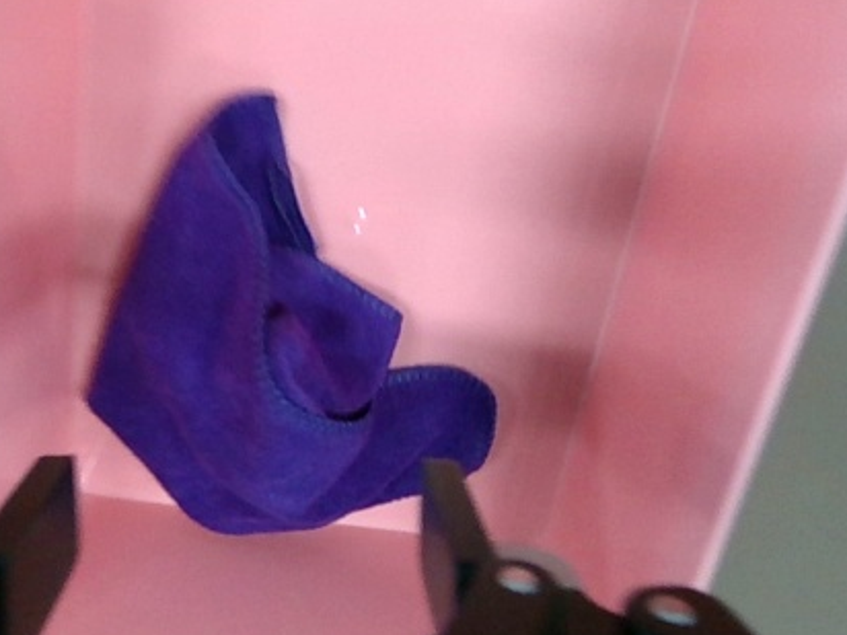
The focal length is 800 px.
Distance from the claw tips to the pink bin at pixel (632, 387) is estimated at 8 inches.
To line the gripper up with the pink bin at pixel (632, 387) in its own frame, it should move 5 inches right and 1 inch down.
